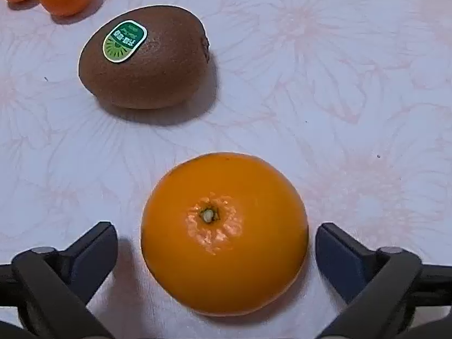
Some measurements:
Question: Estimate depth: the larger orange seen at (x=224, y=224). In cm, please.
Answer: Roughly 11.1 cm.

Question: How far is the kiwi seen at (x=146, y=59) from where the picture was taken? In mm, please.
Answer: Estimated at 169 mm.

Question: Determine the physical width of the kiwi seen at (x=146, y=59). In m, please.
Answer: Somewhere near 0.060 m.

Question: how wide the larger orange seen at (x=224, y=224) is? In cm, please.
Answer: Roughly 5.1 cm.

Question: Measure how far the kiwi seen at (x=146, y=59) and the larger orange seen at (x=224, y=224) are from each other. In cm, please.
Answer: My estimate is 8.7 cm.

